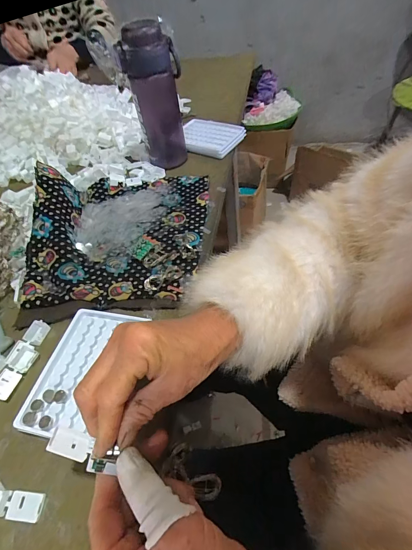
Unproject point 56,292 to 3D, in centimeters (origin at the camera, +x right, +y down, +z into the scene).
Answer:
(-19.2, 2.3, 38.0)

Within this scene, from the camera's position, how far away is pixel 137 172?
0.542 metres

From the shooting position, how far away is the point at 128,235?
44.0cm

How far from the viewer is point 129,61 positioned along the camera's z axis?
44.7 cm

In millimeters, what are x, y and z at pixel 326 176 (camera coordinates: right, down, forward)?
(531, -433, 1311)

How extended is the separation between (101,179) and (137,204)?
10.9cm

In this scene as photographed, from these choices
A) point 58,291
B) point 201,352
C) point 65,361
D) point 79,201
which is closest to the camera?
point 201,352

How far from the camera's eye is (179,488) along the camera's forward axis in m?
0.206

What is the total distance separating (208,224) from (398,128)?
4.294ft

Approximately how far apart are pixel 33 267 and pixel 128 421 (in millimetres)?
290

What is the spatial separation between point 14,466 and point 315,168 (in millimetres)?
1343

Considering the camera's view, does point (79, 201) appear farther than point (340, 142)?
No

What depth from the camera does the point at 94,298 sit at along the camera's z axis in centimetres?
36.9

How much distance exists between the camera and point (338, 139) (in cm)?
170.5

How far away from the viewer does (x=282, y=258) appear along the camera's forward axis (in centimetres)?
27.7

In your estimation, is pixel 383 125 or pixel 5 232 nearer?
pixel 5 232

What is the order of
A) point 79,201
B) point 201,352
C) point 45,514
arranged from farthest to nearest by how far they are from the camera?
point 79,201 > point 45,514 > point 201,352

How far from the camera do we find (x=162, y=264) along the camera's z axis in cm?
39.2

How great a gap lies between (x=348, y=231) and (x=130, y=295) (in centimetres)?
25.4

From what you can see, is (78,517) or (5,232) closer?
(78,517)

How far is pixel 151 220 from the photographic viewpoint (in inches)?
17.99

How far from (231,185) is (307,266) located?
805mm

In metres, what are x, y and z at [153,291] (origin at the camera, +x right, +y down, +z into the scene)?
(-0.065, 0.021, 0.369)
